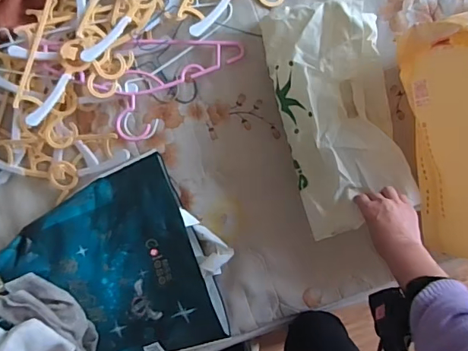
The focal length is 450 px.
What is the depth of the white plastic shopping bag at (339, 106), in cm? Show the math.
Edges: (304, 4), (359, 227)
Real span ≈ 39.5 cm
Span in the image = √((359 − 304)² + (227 − 4)²) = 230 px
Distance from the camera = focal length × real span / span in the image = 450 × 39.5 / 230 = 77.3 cm
